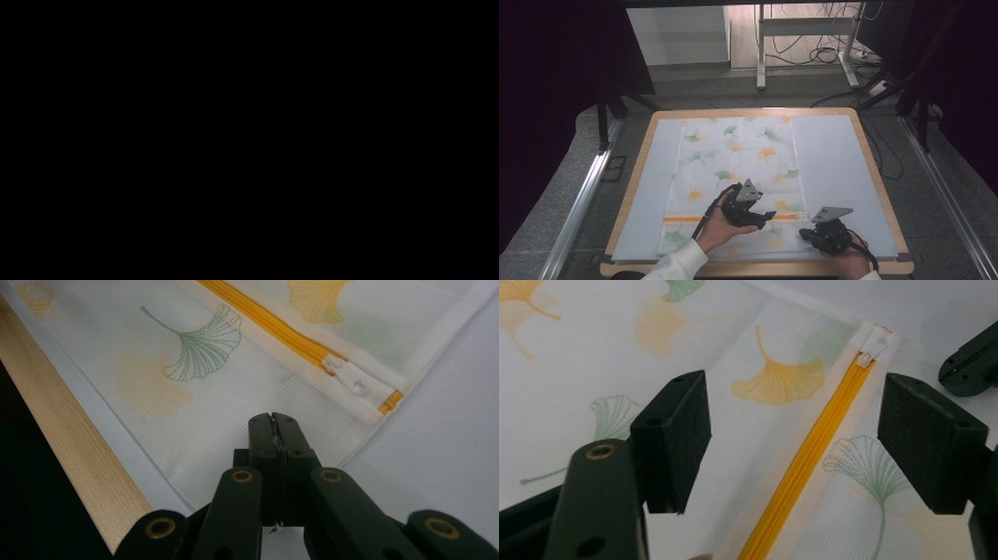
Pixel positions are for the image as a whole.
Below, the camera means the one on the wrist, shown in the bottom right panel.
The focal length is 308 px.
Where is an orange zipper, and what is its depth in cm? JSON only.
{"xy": [808, 458], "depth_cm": 15.4}
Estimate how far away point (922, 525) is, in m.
0.142
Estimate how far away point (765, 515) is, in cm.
13.9
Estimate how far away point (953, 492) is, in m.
0.077
